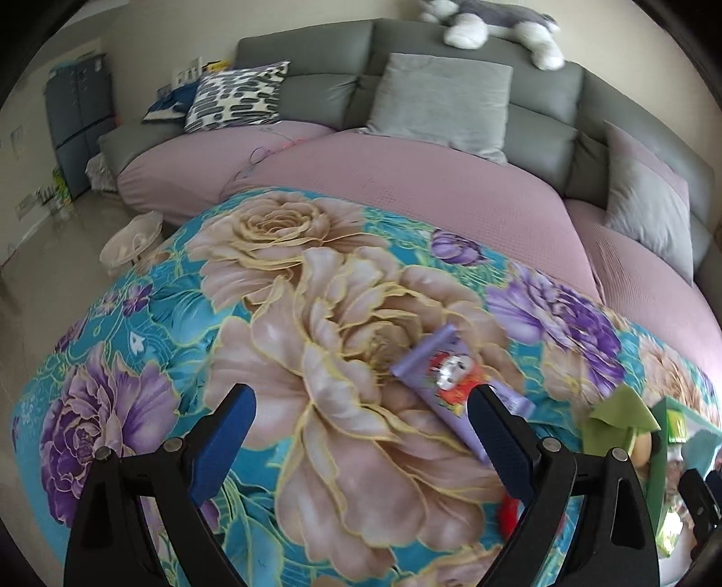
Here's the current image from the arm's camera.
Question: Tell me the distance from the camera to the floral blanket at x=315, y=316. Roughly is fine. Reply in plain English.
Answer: The photo places the floral blanket at x=315, y=316 at a depth of 235 mm.

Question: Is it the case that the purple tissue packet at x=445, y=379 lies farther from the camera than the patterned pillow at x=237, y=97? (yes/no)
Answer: no

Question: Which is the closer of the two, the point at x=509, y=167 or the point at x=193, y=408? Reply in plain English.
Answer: Of the point at x=509, y=167 and the point at x=193, y=408, the shallower in depth is the point at x=193, y=408.

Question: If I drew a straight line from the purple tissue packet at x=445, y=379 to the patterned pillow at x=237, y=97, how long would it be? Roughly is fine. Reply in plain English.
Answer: The purple tissue packet at x=445, y=379 and the patterned pillow at x=237, y=97 sit about 1105 mm from each other.

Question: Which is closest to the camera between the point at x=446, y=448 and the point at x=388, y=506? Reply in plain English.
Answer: Between the point at x=446, y=448 and the point at x=388, y=506, the one that comes first in depth is the point at x=388, y=506.

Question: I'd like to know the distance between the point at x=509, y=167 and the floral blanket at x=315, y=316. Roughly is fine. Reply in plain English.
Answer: The point at x=509, y=167 and the floral blanket at x=315, y=316 sit about 680 mm from each other.

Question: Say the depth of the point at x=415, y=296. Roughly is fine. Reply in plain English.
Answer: The distance between the camera and the point at x=415, y=296 comes out to 260 mm.

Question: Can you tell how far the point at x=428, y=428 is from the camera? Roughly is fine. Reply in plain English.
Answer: The z-distance from the camera to the point at x=428, y=428 is 180 mm.

